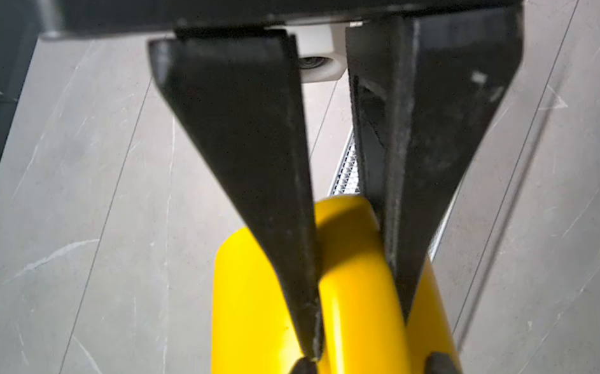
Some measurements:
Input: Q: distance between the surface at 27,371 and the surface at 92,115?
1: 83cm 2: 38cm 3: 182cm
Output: 2: 38cm
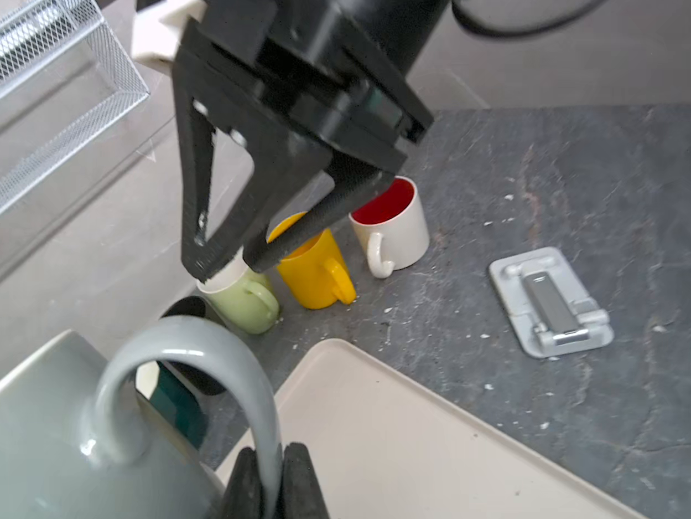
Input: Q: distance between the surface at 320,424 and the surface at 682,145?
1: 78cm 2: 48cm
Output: 2: 48cm
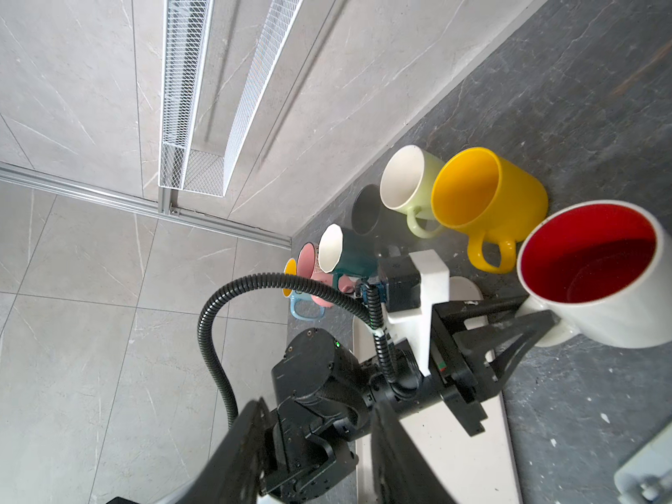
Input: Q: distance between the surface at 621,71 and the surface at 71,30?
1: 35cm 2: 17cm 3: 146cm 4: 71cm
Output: 4: 71cm
